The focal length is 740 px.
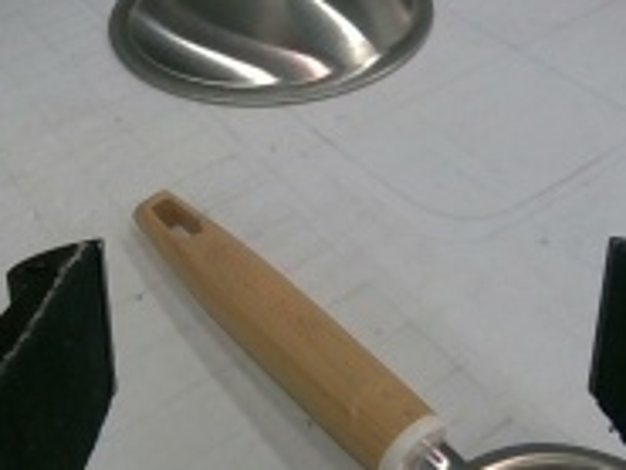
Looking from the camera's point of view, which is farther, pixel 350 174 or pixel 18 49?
pixel 18 49

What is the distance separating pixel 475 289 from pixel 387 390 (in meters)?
0.060

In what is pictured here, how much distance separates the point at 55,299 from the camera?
0.275 feet

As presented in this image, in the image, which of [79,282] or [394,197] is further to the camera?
[394,197]

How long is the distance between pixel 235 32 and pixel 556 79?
135 mm

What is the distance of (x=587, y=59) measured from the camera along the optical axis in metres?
0.310

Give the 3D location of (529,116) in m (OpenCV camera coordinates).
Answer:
(0.081, -0.044, 0.283)

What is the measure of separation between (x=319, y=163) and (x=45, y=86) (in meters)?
0.128

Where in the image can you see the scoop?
(289, 339)

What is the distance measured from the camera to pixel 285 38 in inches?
12.30

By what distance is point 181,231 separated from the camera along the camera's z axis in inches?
9.33

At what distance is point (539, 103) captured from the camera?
0.288 metres

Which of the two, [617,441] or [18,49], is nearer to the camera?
[617,441]

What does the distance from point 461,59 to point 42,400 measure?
26.7cm

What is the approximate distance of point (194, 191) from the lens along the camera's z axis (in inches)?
10.14

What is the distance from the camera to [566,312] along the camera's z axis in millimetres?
216

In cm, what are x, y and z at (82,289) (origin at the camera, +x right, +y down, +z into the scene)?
(-2.9, 0.7, 9.1)

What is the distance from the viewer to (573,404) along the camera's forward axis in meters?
0.194
